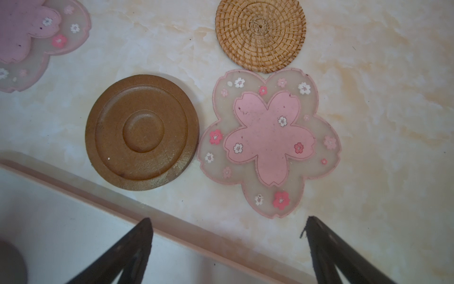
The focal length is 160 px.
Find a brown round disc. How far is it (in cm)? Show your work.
Position in the image: (142, 133)
Opposite edges: (142, 74), (142, 190)
Size in pixels = 190 - 74 = 116 px
Actual size: about 10.9 cm
Depth = focal length * actual size / size in pixels = 160 * 10.9 / 116 = 15.0 cm
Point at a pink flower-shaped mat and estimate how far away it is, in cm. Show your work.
Position in the image: (269, 139)
Opposite edges: (213, 93), (326, 174)
Size in pixels = sqrt((326 - 213)^2 + (174 - 93)^2) = 139 px
Actual size: about 14.9 cm
Depth = focal length * actual size / size in pixels = 160 * 14.9 / 139 = 17.2 cm
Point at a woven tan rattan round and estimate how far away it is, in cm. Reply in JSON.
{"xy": [260, 34], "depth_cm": 18.8}
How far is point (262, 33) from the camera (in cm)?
18.8
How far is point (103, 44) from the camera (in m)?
0.179
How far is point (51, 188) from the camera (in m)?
0.144
